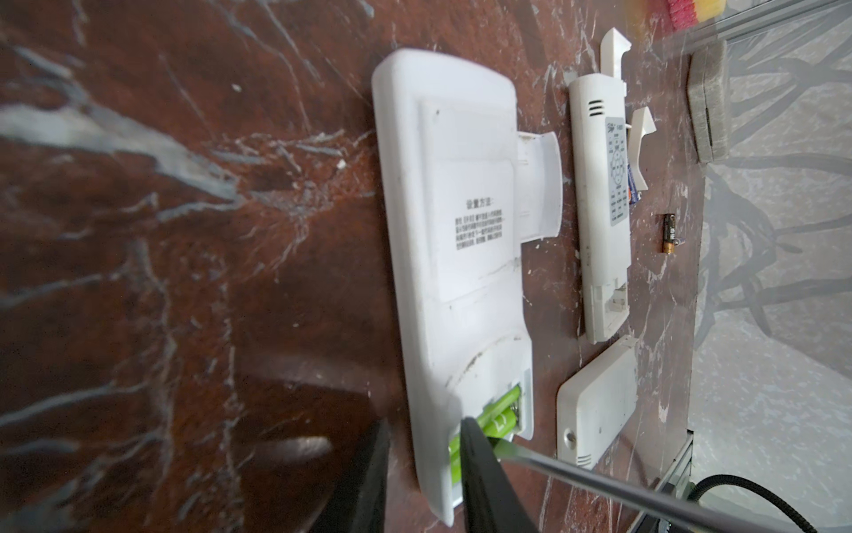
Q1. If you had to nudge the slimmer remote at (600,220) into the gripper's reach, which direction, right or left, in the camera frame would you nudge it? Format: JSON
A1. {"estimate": "left"}

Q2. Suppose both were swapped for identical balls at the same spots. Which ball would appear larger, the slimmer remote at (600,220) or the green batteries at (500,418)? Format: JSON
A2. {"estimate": "the green batteries"}

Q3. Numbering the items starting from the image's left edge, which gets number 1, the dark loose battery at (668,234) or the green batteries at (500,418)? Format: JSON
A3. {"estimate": "the green batteries"}

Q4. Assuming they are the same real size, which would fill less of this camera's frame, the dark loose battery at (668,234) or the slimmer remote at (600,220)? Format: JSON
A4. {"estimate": "the dark loose battery"}

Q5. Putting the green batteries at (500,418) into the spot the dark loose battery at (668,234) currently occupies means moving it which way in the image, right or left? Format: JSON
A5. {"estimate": "right"}

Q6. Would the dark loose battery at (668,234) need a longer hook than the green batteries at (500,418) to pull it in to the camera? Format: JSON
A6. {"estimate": "yes"}

